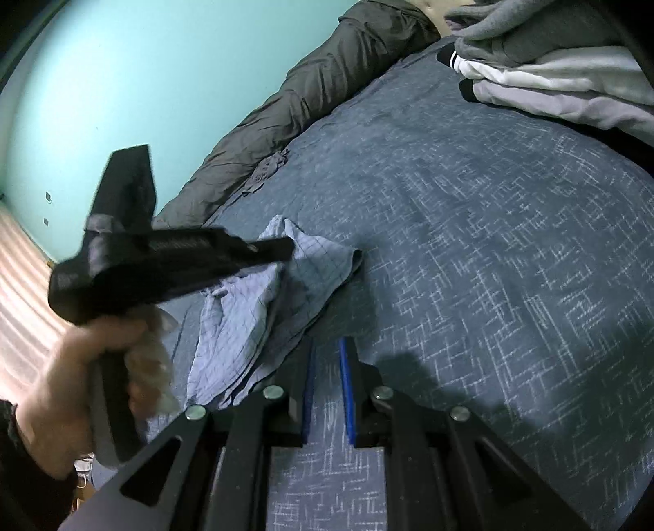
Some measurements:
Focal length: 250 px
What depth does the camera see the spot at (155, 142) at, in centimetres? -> About 89.1cm
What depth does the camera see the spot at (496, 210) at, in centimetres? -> About 14.4cm
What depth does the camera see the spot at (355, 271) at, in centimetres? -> About 21.9cm
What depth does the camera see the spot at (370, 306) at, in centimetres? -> About 18.6cm
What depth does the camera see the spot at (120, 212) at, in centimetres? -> About 10.3cm
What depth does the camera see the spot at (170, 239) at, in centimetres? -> About 10.4cm
